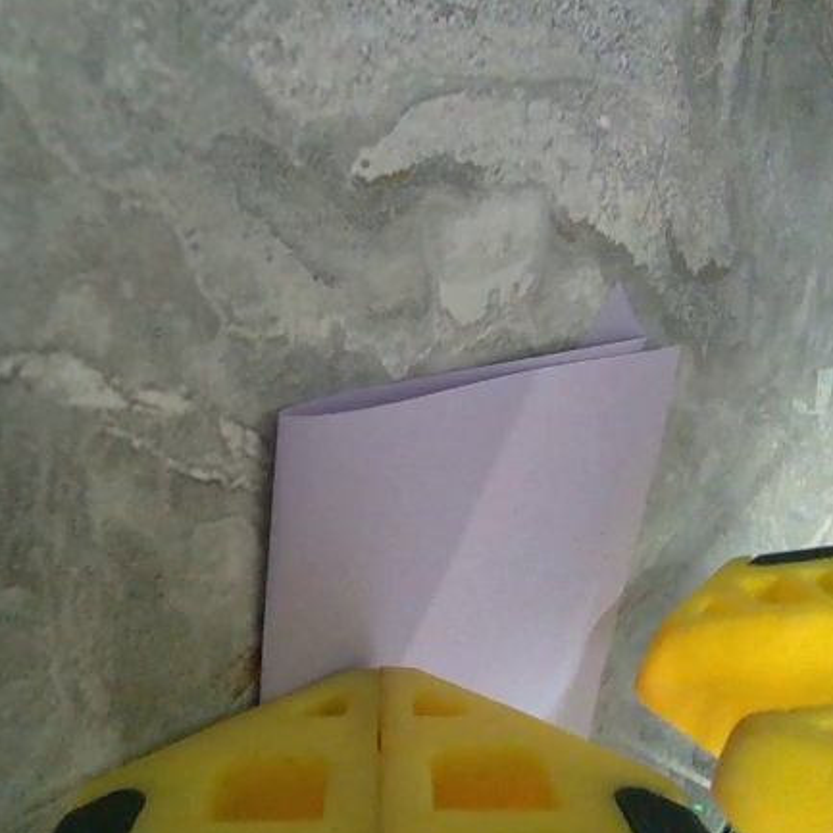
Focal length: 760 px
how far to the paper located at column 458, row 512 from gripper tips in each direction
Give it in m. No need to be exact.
Right 0.01 meters; up 0.02 meters; forward 0.02 meters.
